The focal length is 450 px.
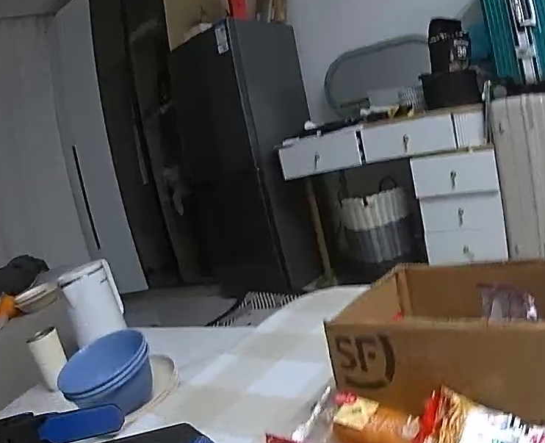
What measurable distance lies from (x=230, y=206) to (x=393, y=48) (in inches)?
44.48

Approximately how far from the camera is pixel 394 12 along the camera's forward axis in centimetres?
206.9

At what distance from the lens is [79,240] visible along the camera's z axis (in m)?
3.411

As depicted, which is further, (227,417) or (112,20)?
(112,20)

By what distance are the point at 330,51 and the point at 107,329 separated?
6.080 ft

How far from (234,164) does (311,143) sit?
468 mm

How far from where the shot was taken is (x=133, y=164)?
114.04 inches

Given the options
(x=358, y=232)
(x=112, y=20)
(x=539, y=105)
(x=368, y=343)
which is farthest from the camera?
(x=112, y=20)

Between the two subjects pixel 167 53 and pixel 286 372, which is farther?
pixel 167 53

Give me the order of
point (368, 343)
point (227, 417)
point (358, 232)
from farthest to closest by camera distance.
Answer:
point (358, 232) > point (227, 417) > point (368, 343)

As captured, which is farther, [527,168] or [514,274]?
[527,168]

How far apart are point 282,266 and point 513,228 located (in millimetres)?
1117

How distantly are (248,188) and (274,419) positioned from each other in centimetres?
185.6

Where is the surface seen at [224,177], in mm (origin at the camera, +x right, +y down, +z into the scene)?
(-255, -231, 2343)

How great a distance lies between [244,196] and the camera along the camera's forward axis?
89.72 inches

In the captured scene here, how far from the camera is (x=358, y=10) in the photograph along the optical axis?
217.7 cm

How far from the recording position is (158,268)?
303.2 centimetres

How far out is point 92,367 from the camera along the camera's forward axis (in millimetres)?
698

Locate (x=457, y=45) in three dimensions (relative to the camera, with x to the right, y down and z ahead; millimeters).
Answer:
(683, -737, 1612)

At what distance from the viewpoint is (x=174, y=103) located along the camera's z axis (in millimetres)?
2539

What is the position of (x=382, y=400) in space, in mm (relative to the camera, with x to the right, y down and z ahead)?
(85, 143, 334)

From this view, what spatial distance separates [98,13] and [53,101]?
32.67 inches

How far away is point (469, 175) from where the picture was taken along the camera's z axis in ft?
5.306
